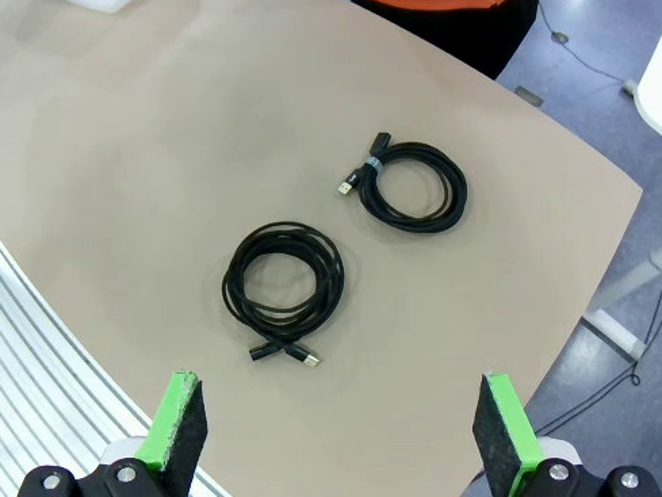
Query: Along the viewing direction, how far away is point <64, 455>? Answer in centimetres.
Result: 59.7
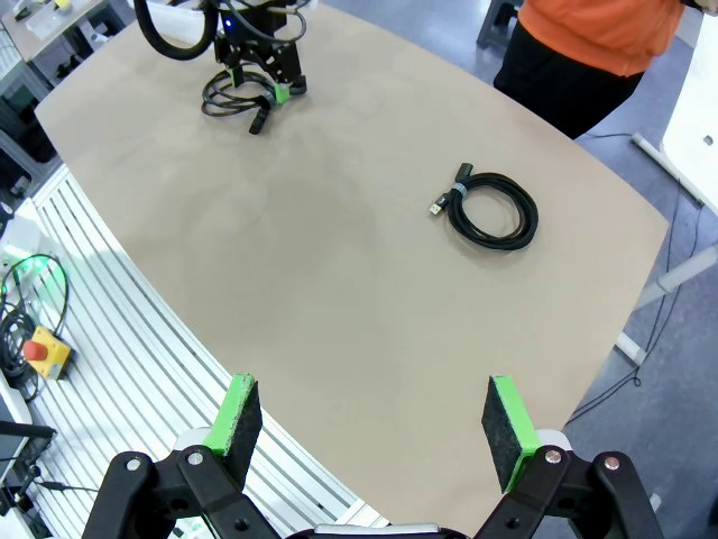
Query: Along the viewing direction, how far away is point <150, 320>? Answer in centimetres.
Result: 65.9
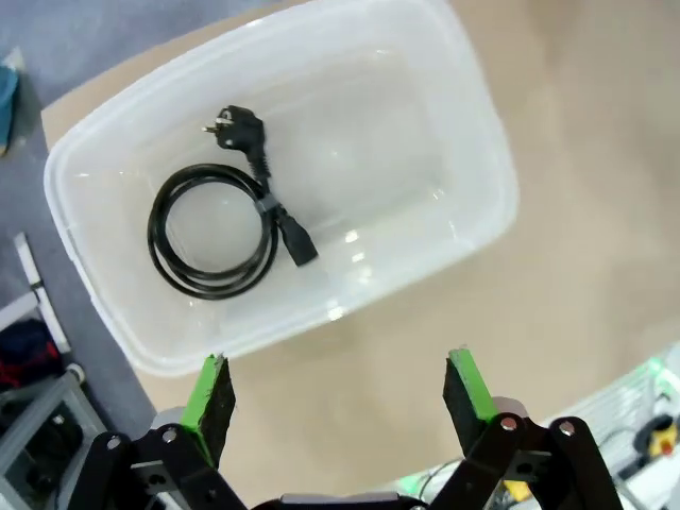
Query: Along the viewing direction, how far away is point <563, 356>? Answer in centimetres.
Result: 45.7
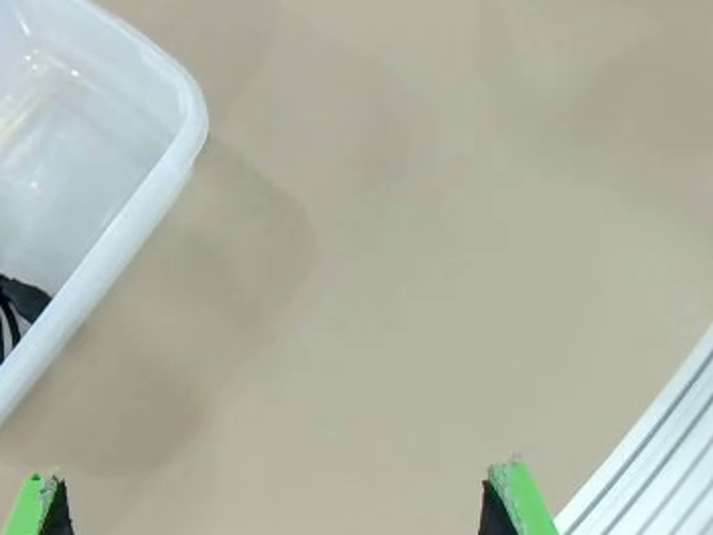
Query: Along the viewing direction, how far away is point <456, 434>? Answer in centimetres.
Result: 50.8
